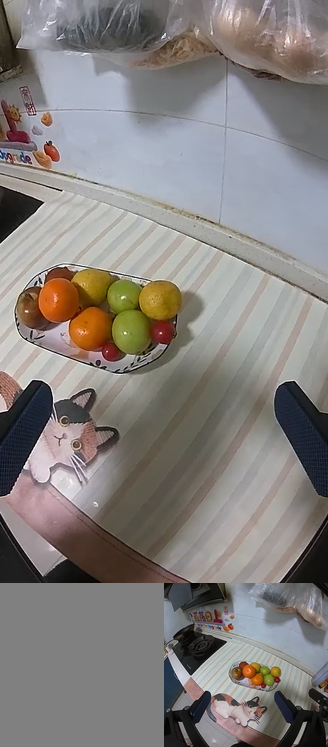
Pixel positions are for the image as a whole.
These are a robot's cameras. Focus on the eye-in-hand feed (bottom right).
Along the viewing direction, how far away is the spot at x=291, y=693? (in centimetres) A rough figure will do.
37 centimetres

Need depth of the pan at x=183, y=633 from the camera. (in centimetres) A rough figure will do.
54 centimetres

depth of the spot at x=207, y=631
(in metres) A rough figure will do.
0.77 metres

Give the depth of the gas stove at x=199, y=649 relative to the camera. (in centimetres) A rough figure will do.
54 centimetres

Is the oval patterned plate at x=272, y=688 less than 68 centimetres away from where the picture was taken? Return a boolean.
true

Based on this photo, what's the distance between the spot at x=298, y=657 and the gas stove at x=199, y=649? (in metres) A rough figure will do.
0.74 metres

